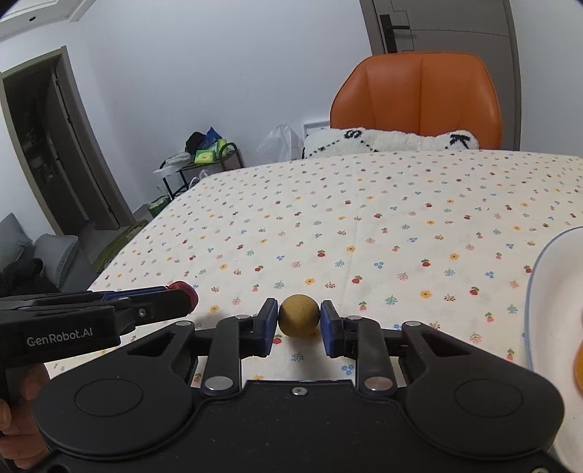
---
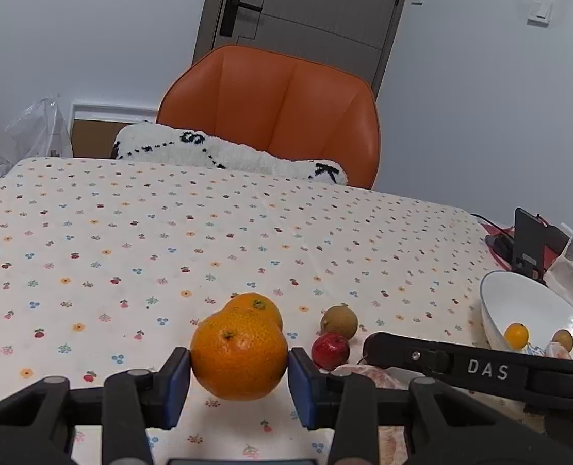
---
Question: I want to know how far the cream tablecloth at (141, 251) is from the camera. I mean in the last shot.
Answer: 293mm

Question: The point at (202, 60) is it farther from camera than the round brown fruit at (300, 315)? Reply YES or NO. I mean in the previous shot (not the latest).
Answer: YES

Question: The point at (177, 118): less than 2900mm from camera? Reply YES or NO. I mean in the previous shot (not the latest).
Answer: YES

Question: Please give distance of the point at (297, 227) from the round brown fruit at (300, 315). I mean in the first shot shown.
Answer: 154mm

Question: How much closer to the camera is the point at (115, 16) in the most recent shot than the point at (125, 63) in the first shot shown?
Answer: 232mm

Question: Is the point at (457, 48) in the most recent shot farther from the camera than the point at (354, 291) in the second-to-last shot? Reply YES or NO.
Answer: YES

